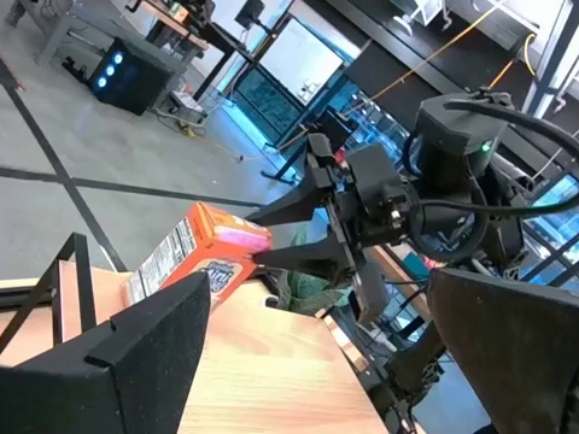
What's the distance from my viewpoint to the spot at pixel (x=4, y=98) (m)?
2.32 metres.
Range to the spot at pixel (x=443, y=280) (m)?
0.10 metres.
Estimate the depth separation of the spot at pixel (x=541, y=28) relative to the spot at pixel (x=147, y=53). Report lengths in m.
0.87 metres.
